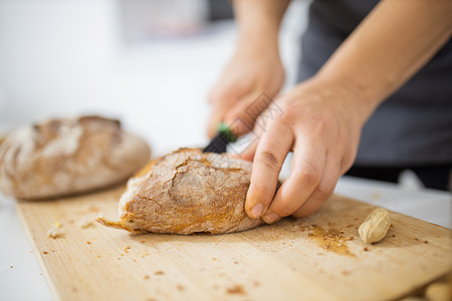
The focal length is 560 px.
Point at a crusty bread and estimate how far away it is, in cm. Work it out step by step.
Position in the image: (186, 195)
Edge pixels: (97, 219), (248, 185)
Span in the image = √((248 − 97)² + (219 − 185)²) = 155 px
Physical span ≈ 15.6 cm
Distance = focal length × physical span / span in the image = 560 × 15.6 / 155 = 56.4 cm
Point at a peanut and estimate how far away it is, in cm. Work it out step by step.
Position in the image: (375, 226)
Edge pixels: (365, 242), (386, 210)
Span in the image = √((386 − 365)² + (242 − 210)²) = 38 px
Physical span ≈ 3.6 cm
Distance = focal length × physical span / span in the image = 560 × 3.6 / 38 = 53.1 cm
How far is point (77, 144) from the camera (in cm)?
76.0
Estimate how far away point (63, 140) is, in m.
0.766
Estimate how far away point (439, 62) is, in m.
0.814
